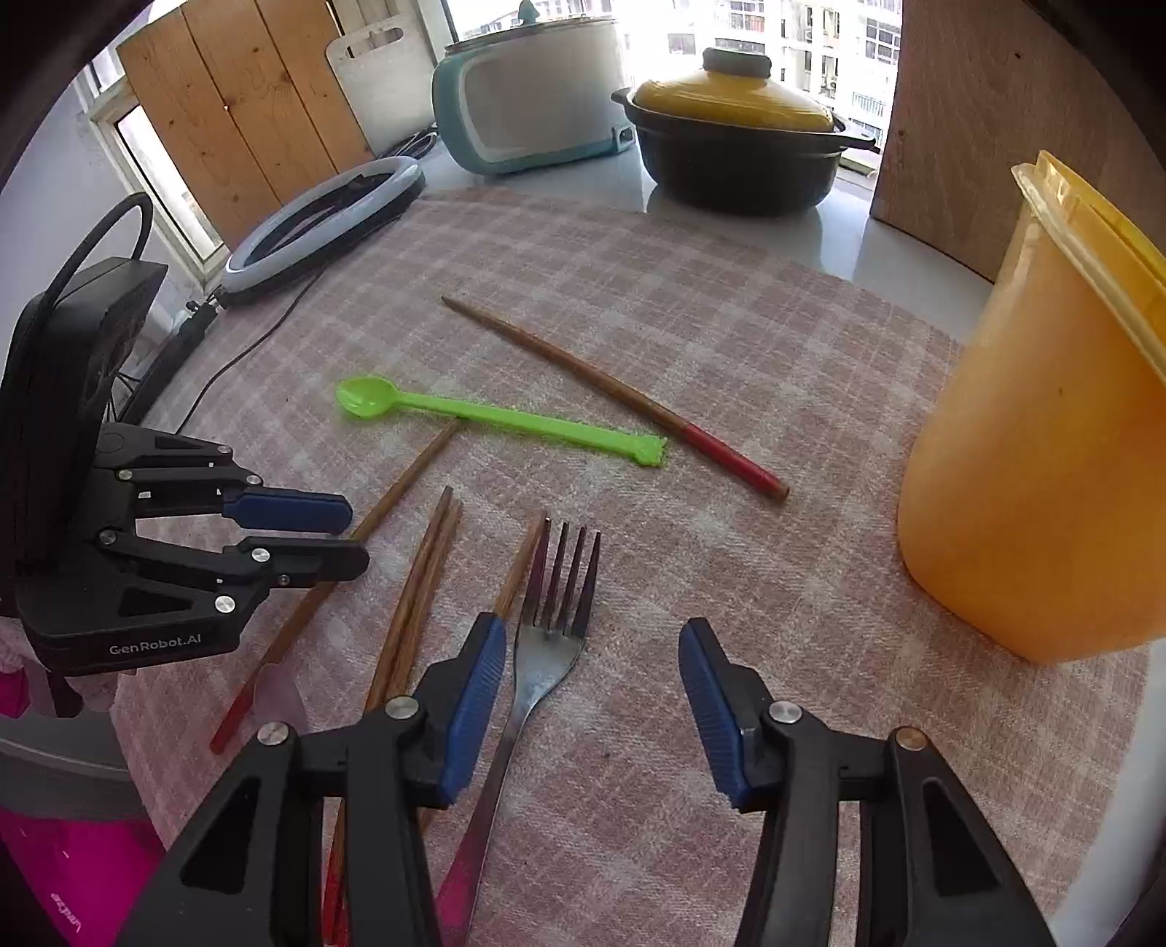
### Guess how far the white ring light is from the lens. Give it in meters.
0.292m from the camera.

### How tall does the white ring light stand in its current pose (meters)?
I'd say 0.039m.

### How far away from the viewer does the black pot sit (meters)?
The black pot sits about 0.215m away.

